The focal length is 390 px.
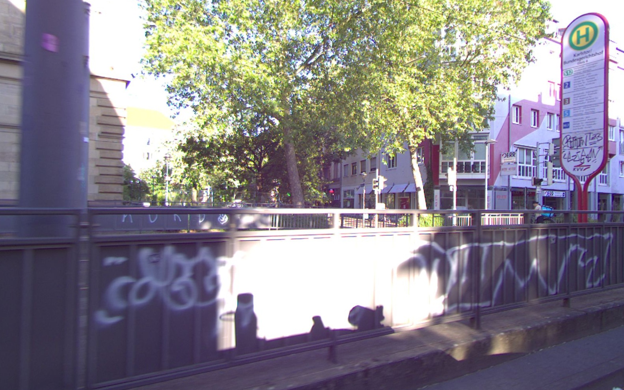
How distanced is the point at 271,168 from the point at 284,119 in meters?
10.0

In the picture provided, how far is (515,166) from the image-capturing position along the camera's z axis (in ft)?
103

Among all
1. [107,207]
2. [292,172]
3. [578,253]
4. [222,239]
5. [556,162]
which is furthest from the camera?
[292,172]

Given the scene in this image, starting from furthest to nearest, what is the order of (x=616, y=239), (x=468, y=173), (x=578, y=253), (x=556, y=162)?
(x=468, y=173), (x=556, y=162), (x=616, y=239), (x=578, y=253)

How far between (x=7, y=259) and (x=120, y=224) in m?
3.53

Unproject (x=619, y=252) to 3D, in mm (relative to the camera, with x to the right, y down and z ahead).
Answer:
(3656, 662, 4558)

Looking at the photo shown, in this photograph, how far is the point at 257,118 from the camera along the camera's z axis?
27.9m

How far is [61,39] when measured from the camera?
6.35 ft

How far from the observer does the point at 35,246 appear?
28.7 feet

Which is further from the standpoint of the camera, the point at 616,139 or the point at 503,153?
the point at 616,139

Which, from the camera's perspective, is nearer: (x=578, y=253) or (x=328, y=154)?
(x=578, y=253)

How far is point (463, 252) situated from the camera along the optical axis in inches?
126

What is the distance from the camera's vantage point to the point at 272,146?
2963 cm

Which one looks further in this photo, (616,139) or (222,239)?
(616,139)

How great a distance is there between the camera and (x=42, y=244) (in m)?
8.84

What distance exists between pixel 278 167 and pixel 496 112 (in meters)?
17.5

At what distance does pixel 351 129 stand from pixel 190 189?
52315 millimetres

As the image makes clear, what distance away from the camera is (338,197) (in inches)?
2035

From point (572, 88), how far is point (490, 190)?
88.9 feet

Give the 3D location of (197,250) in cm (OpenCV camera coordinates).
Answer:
(-290, 135, 988)

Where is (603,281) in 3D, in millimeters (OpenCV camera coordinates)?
(3293, 941, 4335)

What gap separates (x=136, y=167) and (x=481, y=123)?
232 ft

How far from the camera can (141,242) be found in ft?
32.3
